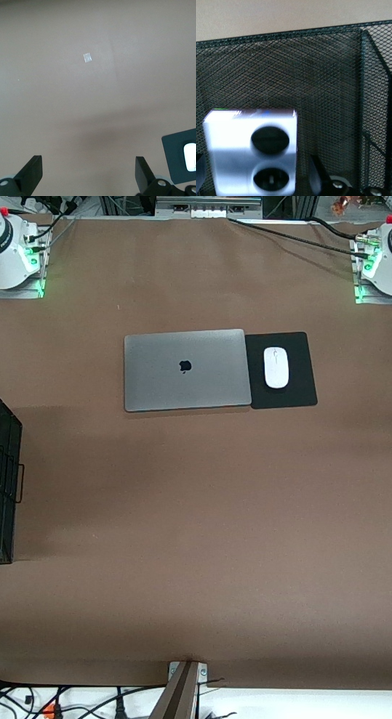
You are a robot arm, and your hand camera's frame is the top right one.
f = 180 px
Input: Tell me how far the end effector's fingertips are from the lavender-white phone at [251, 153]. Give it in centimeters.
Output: The gap is 1.7 cm.
